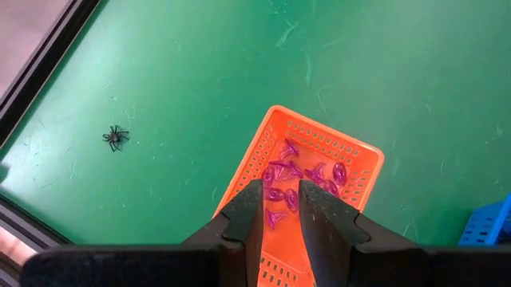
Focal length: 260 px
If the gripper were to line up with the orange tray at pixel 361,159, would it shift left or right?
right
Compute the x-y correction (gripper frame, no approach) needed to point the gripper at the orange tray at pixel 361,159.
0.089 m to the right and 0.042 m down
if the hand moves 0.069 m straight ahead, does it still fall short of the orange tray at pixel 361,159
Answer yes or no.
yes
